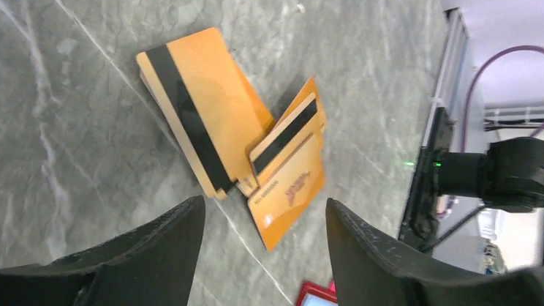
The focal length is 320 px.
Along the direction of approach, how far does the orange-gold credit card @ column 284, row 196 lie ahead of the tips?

5.1cm

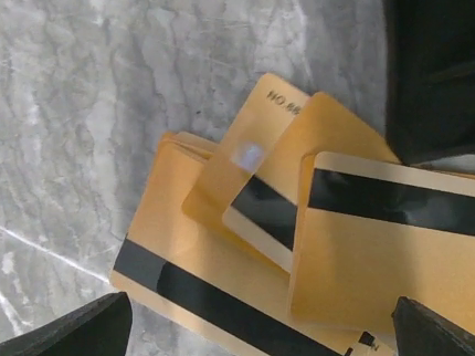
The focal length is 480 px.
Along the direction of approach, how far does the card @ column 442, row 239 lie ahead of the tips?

1.7cm

